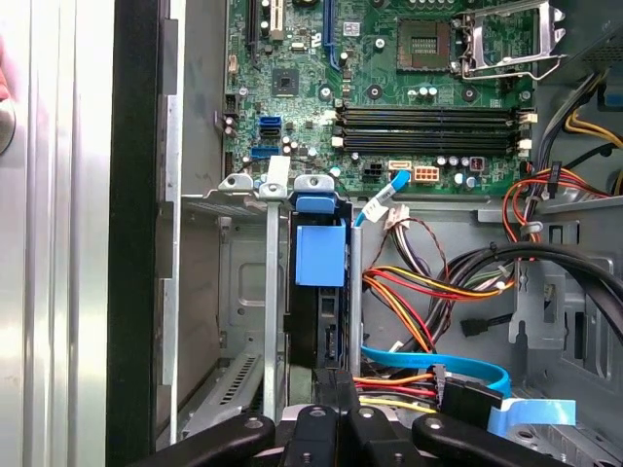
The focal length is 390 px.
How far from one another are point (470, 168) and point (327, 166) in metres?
0.111

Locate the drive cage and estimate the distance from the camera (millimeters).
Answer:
(274, 293), 171 millimeters

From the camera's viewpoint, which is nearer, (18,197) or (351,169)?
(351,169)

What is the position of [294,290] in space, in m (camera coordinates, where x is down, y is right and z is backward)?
(0.023, -0.008, -0.171)

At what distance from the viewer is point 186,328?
0.763ft

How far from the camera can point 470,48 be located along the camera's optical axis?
298 millimetres

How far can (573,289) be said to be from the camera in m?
0.307

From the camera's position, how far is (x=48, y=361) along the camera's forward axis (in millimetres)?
333

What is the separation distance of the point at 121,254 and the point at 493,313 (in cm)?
28.5

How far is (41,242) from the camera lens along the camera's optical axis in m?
0.333

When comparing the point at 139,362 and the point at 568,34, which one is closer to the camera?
the point at 139,362

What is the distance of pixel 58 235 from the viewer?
1.092 feet

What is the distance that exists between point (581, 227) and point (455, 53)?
0.163 metres

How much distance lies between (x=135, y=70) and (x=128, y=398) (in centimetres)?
13.2

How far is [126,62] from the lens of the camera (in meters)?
0.153

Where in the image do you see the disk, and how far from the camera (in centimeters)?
(320, 257), 16.7 centimeters

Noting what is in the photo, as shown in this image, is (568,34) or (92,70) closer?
(568,34)

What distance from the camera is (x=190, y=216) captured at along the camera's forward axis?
0.792 ft

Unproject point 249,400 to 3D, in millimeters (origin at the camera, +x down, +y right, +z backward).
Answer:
(92, -35, -218)
